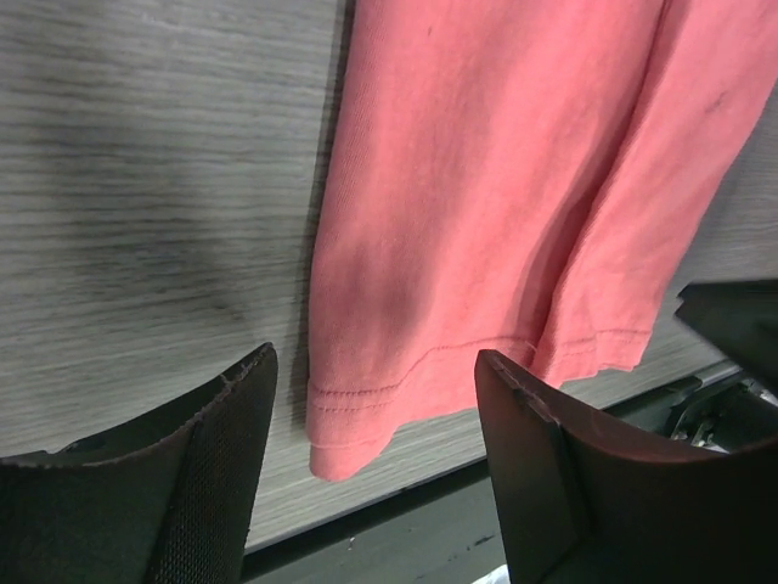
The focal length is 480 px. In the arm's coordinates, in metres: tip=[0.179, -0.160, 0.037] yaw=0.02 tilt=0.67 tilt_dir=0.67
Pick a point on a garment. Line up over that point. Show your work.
Garment: at (533, 152)
Spot straight below the gripper: (356, 331)
Gap right in the image ≈ 0.082 m
Gap up in the image ≈ 0.048 m
Image right, in the arm's axes = (cos(yaw), sin(yaw)) = (cos(0.02), sin(0.02)) = (1.000, 0.020)
Image up, in the arm's axes = (-sin(yaw), cos(yaw)) = (-0.020, 1.000)
Move = gap right × image right + gap up × image up = 0.082 × (1.000, 0.020) + 0.048 × (-0.020, 1.000) = (0.081, 0.050) m
New position = tip + move = (0.179, -0.160) + (0.081, 0.050) = (0.260, -0.110) m
Distance to move = √(0.081² + 0.050²) = 0.095 m
Lined up to begin with (within 0.02 m)? 0.095 ≥ 0.02, so no
